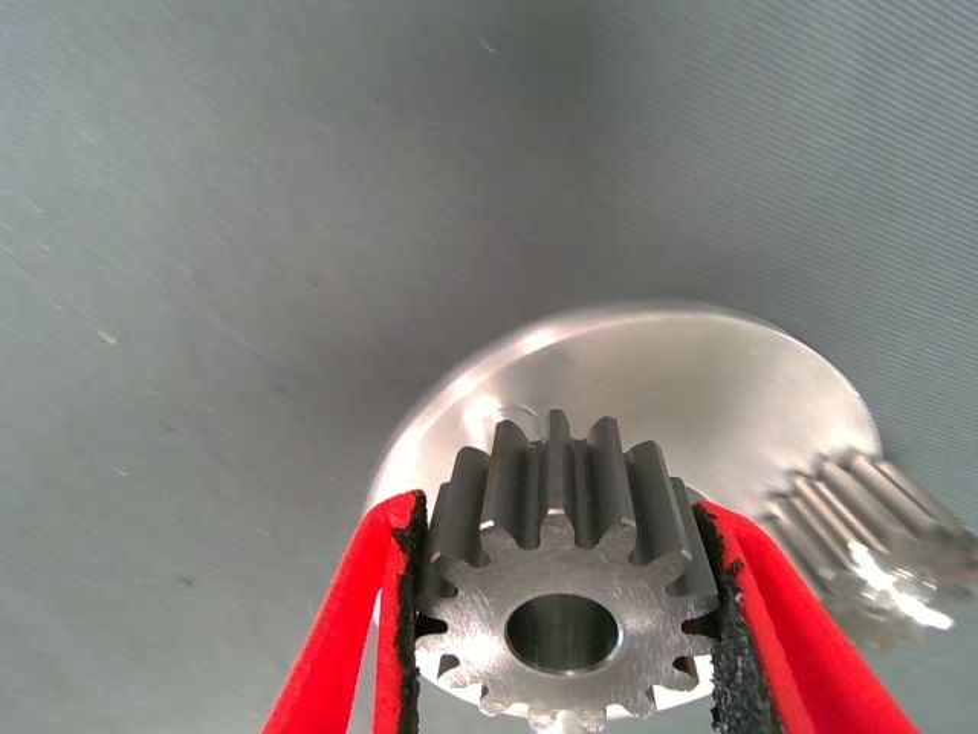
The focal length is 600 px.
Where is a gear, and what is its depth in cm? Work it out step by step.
Pixel: (569, 589)
Opposite edges: (422, 567), (711, 575)
Size in the image = √((711 − 422)² + (575 − 567)²) = 289 px
Real size ≈ 3.8 cm
Depth = focal length × real size / size in the image = 600 × 3.8 / 289 = 7.9 cm
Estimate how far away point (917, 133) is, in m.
0.12
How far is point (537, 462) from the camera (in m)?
0.09
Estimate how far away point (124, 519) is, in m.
0.14
